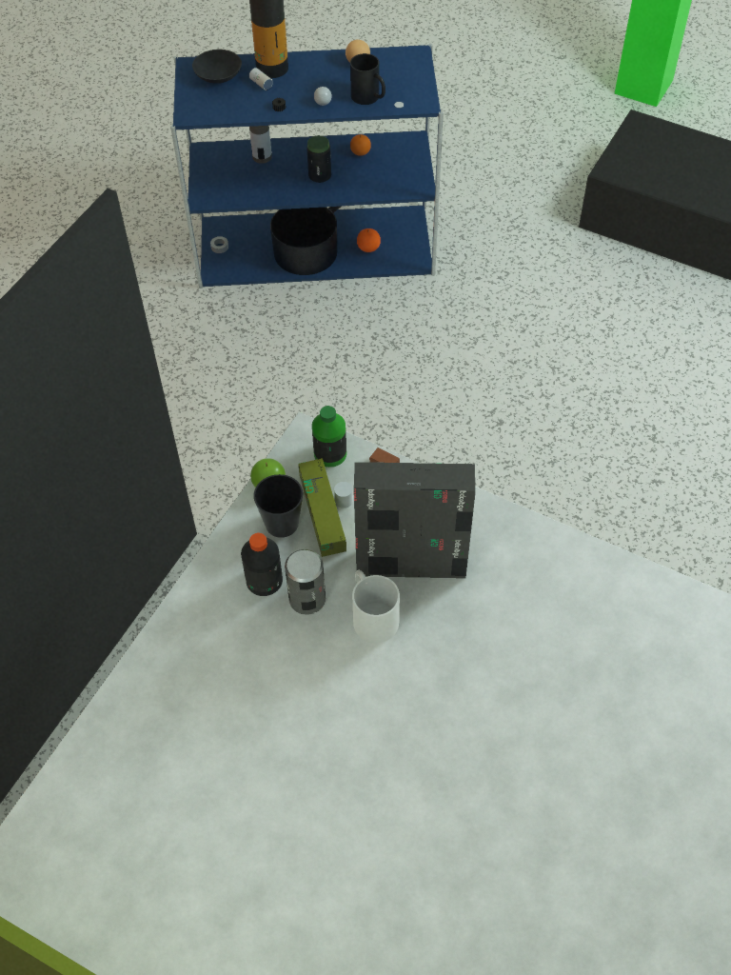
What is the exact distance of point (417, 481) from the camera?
1.96 meters

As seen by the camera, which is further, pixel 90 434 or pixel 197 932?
pixel 90 434

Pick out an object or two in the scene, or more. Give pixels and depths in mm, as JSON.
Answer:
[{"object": "cup", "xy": [281, 501], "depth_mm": 2246}, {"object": "cylinder", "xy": [344, 494], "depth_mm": 2240}]

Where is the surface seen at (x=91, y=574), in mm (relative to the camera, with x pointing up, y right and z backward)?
(-194, -608, -2669)

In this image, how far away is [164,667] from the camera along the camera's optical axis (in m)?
2.08

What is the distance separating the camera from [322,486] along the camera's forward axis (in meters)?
2.25

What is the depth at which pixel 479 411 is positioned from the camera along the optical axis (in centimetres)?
333.0

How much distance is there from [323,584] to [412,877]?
1.681ft

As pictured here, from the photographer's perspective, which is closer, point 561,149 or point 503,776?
point 503,776

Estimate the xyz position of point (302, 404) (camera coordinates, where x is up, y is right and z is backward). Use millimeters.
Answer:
(233, -177, -3353)

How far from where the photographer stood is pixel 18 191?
3865mm

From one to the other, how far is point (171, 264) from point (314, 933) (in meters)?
2.35

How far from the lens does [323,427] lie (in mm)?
2243

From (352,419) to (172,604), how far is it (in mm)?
1269

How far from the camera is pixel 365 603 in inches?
84.10

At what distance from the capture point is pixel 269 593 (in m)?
2.16

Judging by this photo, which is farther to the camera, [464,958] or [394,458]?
[394,458]

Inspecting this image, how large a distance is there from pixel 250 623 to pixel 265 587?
67 mm
